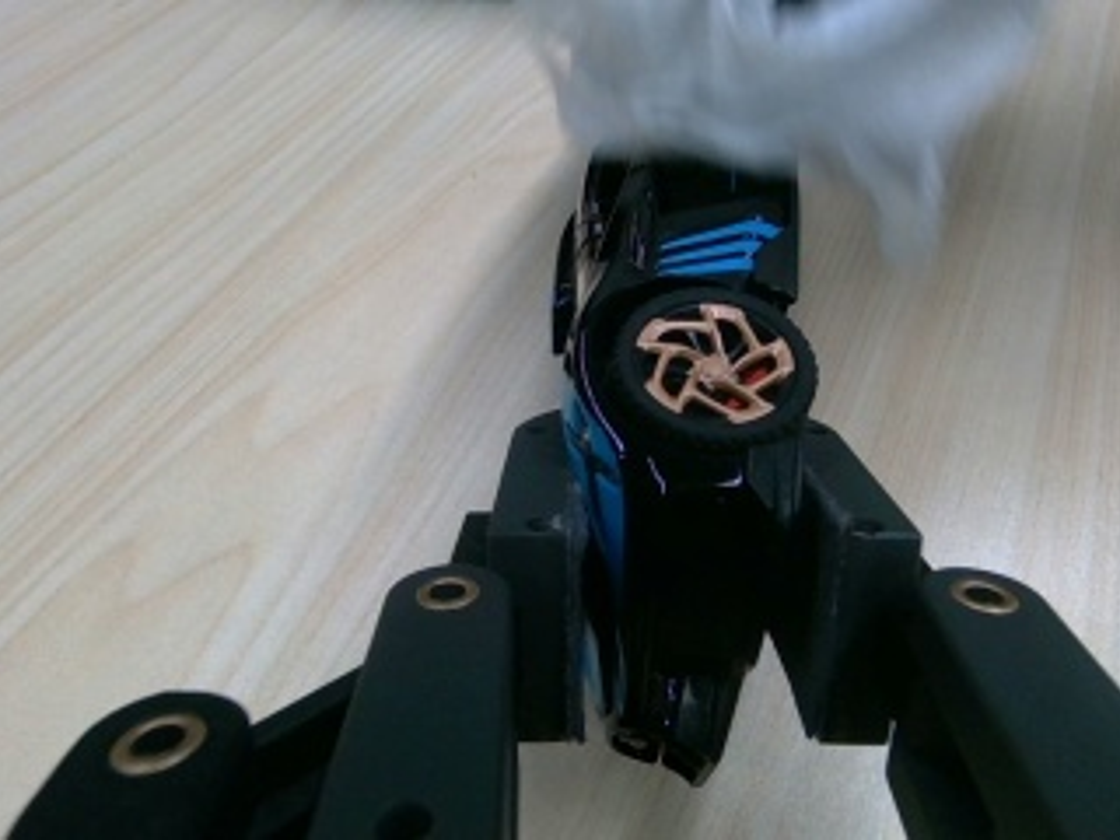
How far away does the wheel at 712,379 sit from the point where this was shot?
about 7.4 cm
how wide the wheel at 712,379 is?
about 2.0 cm
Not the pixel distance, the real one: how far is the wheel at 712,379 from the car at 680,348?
about 0.5 cm
